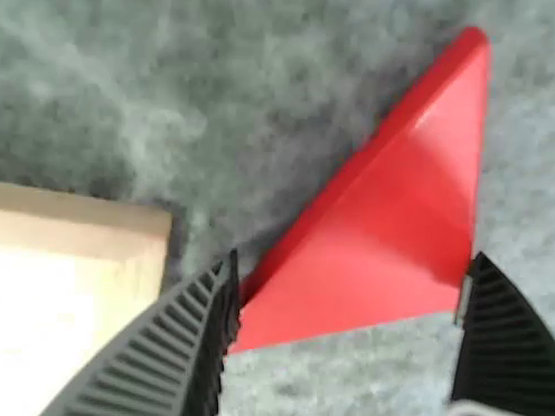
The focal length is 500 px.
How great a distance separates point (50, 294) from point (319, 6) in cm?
8.9

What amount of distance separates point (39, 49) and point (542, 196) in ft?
0.362

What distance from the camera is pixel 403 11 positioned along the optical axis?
90 mm

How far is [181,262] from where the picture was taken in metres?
0.121

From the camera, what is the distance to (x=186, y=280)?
10.7cm

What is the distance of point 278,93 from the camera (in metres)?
0.098

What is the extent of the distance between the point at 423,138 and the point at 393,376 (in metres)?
0.087

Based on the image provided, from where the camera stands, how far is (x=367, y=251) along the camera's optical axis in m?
0.114

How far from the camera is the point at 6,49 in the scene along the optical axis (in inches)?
3.52

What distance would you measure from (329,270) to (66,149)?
0.062 m

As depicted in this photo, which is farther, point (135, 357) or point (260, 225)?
point (260, 225)

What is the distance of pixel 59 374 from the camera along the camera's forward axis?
0.138 meters

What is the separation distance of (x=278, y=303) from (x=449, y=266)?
0.136ft

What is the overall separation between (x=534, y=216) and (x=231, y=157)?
74 millimetres

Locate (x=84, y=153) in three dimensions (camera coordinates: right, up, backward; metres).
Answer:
(-0.039, 0.011, -0.102)

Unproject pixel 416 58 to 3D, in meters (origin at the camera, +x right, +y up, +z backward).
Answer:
(0.027, 0.028, -0.096)

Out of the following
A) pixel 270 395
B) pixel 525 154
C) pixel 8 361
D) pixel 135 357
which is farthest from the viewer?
pixel 270 395

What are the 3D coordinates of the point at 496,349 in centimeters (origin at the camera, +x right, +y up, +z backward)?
(3.9, -2.5, -8.9)

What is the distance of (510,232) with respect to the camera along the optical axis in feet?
0.405

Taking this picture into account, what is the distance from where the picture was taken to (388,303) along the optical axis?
4.92 inches

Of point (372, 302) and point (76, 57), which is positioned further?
point (372, 302)

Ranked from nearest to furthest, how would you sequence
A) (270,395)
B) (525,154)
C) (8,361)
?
(525,154) → (8,361) → (270,395)
